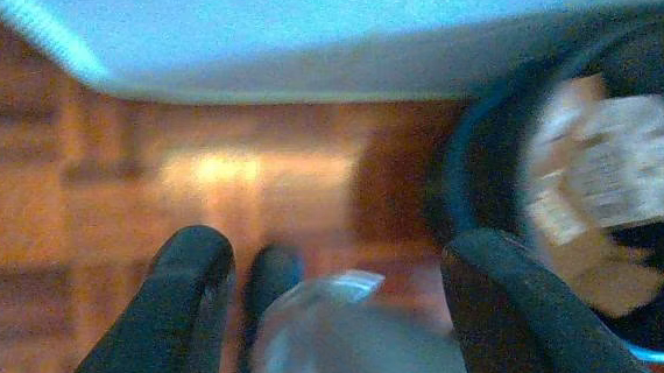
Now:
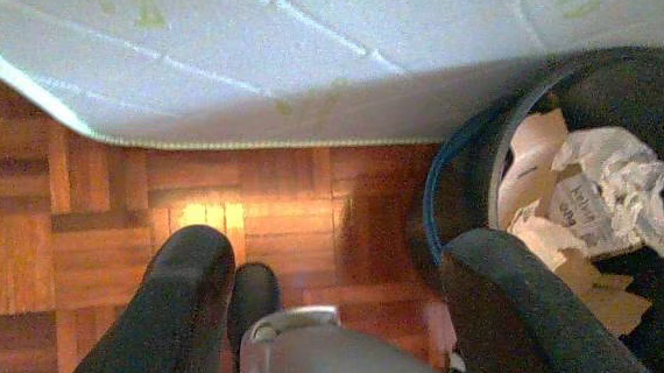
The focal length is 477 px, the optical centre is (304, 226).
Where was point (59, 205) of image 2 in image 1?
[70, 158]
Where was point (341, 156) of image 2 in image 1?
[362, 112]
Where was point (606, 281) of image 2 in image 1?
[623, 254]
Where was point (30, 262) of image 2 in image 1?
[43, 215]
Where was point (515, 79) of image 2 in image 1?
[555, 39]
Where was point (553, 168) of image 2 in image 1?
[583, 136]
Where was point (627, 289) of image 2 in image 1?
[645, 262]
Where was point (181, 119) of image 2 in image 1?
[200, 72]
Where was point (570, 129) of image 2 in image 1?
[602, 93]
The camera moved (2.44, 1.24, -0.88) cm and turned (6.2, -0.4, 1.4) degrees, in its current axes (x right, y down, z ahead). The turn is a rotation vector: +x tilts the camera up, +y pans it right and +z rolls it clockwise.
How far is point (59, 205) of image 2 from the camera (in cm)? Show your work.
Same point in image 1: (70, 158)
Lens distortion: small
Corrected for the turn = (70, 158) rotated by (-6.2, 0.4, -1.4) degrees = (75, 216)
Disparity in x = 75 - 59 = 16 px
Pixels from centre = 75 - 304 = -229 px
Depth = (focal length × move right - pixels from centre × move ahead) / disparity = (477 × 2.44 - (-229) × (-0.88)) / 16 = (1163.88 - 201.52) / 16 = 962.36 / 16 = 60.1 cm
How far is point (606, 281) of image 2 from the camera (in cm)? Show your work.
Same point in image 1: (623, 254)
Lens distortion: small
Corrected for the turn = (623, 254) rotated by (-6.2, 0.4, -1.4) degrees = (633, 299)
Disparity in x = 633 - 606 = 27 px
Pixels from centre = 633 - 304 = 329 px
Depth = (focal length × move right - pixels from centre × move ahead) / disparity = (477 × 2.44 - 329 × (-0.88)) / 27 = (1163.88 - (-289.52)) / 27 = 1453.4 / 27 = 53.8 cm
